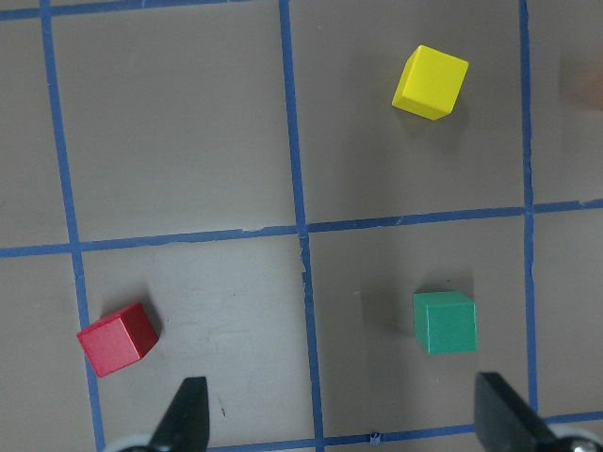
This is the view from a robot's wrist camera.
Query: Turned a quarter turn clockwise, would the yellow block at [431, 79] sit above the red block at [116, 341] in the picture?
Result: no
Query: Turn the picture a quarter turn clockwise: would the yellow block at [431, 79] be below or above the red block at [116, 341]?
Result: below
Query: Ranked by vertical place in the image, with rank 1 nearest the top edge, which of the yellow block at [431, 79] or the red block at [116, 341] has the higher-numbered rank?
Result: the red block
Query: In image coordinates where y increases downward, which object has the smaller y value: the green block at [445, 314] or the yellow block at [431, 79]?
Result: the yellow block
